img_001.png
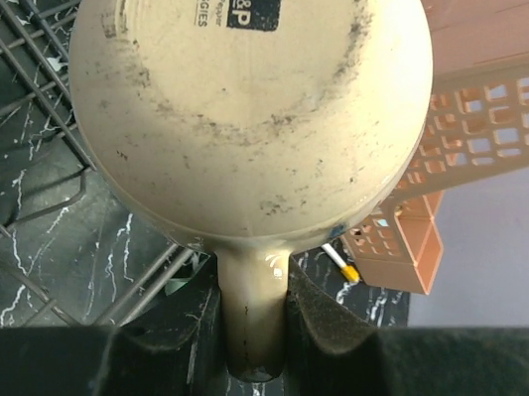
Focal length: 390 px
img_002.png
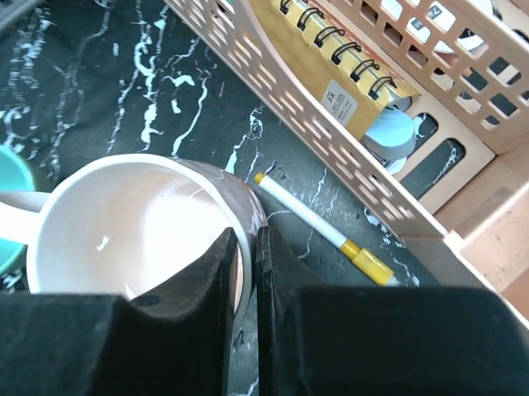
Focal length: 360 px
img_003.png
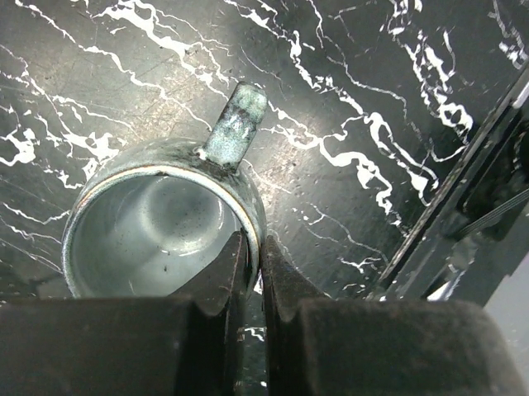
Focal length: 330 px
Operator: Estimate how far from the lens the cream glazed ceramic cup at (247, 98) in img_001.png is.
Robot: The z-distance from the camera to the cream glazed ceramic cup at (247, 98) in img_001.png is 8.8 cm.
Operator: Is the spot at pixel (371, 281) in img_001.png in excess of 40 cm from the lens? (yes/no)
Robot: Yes.
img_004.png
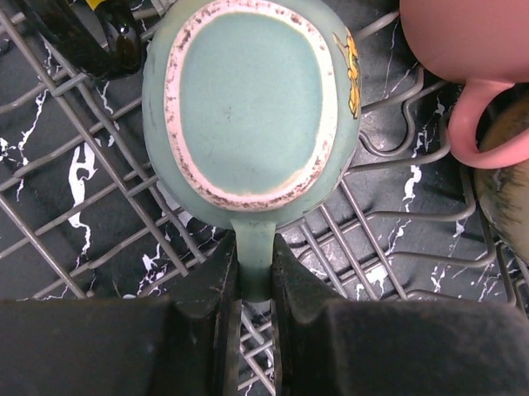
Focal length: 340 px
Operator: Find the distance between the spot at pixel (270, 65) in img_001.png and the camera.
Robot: The spot at pixel (270, 65) in img_001.png lies at roughly 8.9 cm from the camera.
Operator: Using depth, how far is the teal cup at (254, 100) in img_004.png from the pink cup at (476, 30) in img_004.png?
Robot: From the teal cup at (254, 100) in img_004.png to the pink cup at (476, 30) in img_004.png it is 8.9 cm.
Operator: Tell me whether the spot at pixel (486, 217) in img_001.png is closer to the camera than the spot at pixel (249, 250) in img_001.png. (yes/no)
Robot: No.
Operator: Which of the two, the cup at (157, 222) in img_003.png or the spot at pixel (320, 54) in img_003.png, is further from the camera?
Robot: Seen from the camera, of the cup at (157, 222) in img_003.png and the spot at pixel (320, 54) in img_003.png the further one is the spot at pixel (320, 54) in img_003.png.
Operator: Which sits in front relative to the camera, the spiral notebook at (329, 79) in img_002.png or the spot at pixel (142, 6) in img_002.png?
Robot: In the comparison between the spiral notebook at (329, 79) in img_002.png and the spot at pixel (142, 6) in img_002.png, the closer to the camera is the spiral notebook at (329, 79) in img_002.png.
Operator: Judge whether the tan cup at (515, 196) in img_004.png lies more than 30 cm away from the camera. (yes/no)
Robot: No.
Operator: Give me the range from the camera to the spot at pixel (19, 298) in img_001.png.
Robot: The range from the camera to the spot at pixel (19, 298) in img_001.png is 24.1 cm.
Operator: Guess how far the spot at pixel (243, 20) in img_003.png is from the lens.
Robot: Measured from the camera, the spot at pixel (243, 20) in img_003.png is 26.1 cm away.
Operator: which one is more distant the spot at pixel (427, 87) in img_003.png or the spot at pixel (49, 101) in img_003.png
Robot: Comparing the spot at pixel (49, 101) in img_003.png and the spot at pixel (427, 87) in img_003.png, the more distant object is the spot at pixel (427, 87) in img_003.png.
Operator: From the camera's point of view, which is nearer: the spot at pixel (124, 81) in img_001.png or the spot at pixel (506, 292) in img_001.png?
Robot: Of the spot at pixel (124, 81) in img_001.png and the spot at pixel (506, 292) in img_001.png, nearest the camera position is the spot at pixel (124, 81) in img_001.png.
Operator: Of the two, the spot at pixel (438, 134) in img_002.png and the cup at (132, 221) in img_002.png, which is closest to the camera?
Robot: Of the spot at pixel (438, 134) in img_002.png and the cup at (132, 221) in img_002.png, the camera is closer to the cup at (132, 221) in img_002.png.
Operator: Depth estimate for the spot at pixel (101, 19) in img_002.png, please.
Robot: The distance between the lens and the spot at pixel (101, 19) in img_002.png is 27.8 cm.
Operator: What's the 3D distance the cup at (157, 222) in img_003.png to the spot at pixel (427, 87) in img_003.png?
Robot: Measured point to point, the cup at (157, 222) in img_003.png and the spot at pixel (427, 87) in img_003.png are 28.3 cm apart.
